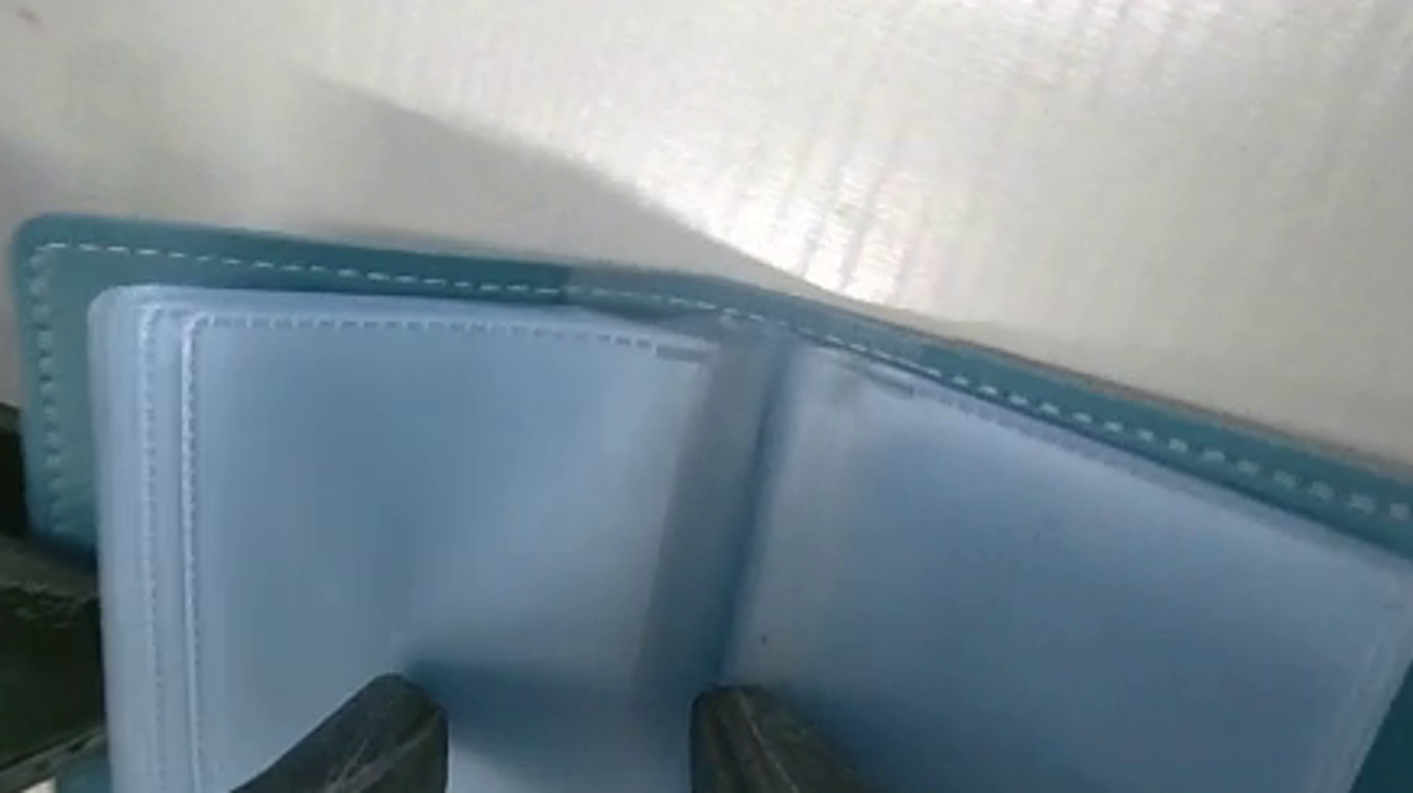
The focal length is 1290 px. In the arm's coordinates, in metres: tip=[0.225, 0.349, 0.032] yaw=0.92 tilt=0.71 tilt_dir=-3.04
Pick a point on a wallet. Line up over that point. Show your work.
Wallet: pixel (1200, 667)
Spot straight below the gripper: (577, 722)
Offset right in the image ≈ 0.062 m
Offset up in the image ≈ 0.019 m
Image right, in the arm's axes = (cos(yaw), sin(yaw)) = (cos(0.92), sin(0.92)) = (0.606, 0.796)
Image up, in the arm's axes = (-sin(yaw), cos(yaw)) = (-0.796, 0.606)
Move = offset right × image right + offset up × image up = 0.062 × (0.606, 0.796) + 0.019 × (-0.796, 0.606) = (0.022, 0.061) m
Target = tip + move = (0.225, 0.349) + (0.022, 0.061) = (0.247, 0.410) m
Length of the move = √(0.022² + 0.061²) = 0.065 m
Lined up before the move (within 0.02 m)? 0.065 ≥ 0.02, so no
